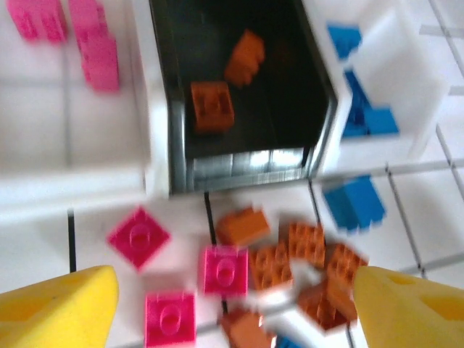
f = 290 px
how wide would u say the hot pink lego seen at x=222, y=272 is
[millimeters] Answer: 34mm
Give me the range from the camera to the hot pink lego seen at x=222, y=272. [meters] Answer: It's 0.201m away.
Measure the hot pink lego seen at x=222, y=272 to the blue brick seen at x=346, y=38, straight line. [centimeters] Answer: Around 26.5cm, point to point.
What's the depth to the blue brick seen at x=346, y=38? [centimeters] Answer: I'd say 29.7cm.
